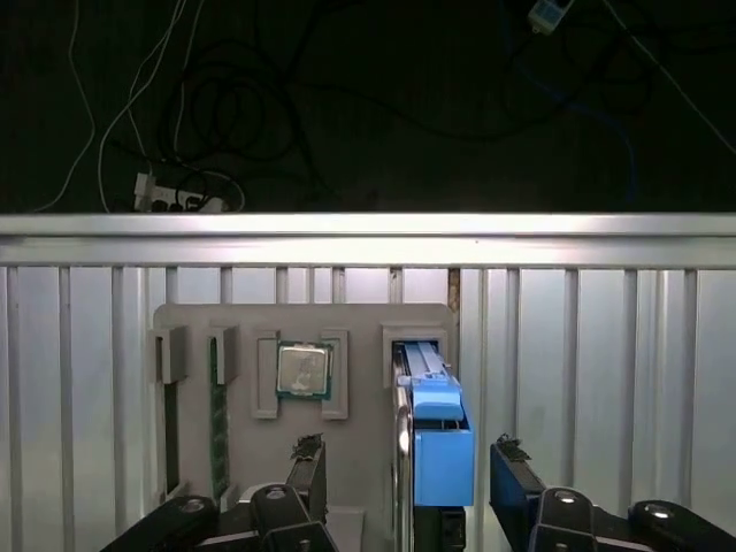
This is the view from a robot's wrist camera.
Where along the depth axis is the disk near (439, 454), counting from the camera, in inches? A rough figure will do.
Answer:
~6 in
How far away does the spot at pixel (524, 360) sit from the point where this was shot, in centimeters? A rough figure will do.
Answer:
~31 cm
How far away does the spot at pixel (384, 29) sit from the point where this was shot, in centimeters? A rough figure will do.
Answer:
~113 cm
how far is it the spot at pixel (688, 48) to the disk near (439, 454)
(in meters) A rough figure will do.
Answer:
~1.36 m
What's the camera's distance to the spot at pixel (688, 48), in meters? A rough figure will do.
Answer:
~1.10 m
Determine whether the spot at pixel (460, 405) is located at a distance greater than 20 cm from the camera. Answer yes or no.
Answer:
No
